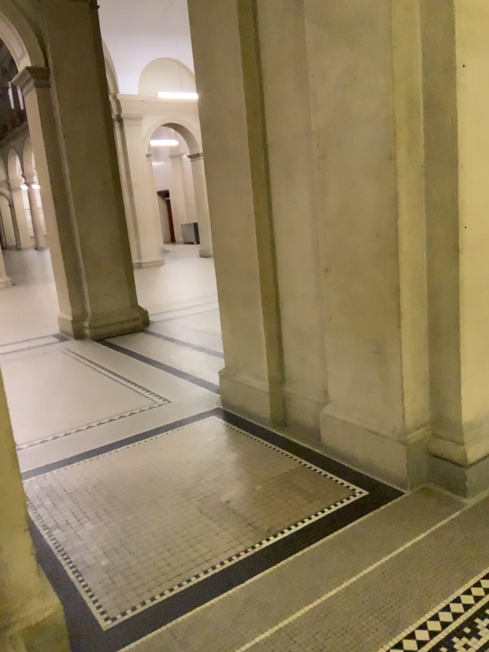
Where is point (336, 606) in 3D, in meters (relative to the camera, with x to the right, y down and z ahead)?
(0.33, 1.03, 1.94)

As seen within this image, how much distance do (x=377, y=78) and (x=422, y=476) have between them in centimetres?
188

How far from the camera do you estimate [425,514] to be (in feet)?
7.99

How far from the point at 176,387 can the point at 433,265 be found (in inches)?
102

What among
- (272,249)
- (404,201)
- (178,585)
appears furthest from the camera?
(272,249)

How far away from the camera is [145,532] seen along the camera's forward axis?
8.13ft

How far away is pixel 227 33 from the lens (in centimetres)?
329

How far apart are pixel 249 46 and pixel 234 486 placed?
2.50 metres

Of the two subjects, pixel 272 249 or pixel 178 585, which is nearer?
pixel 178 585

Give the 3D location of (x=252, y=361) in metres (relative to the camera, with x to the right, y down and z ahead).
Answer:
(0.06, 0.29, 3.65)

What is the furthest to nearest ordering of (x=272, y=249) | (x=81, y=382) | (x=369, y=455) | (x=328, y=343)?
(x=81, y=382)
(x=272, y=249)
(x=328, y=343)
(x=369, y=455)

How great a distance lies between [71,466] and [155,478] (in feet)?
2.03

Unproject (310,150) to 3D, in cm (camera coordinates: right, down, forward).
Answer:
(35, -89, 285)

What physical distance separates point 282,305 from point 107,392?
1.91 metres

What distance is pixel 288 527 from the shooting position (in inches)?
95.6

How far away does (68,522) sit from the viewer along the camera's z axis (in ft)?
8.64

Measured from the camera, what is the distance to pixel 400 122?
2.45 m

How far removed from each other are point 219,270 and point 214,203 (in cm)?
45

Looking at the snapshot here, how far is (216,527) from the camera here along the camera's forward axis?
97.3 inches

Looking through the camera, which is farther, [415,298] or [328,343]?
[328,343]

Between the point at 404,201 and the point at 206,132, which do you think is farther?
the point at 206,132

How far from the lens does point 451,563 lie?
6.87 feet

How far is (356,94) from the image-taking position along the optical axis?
250 cm
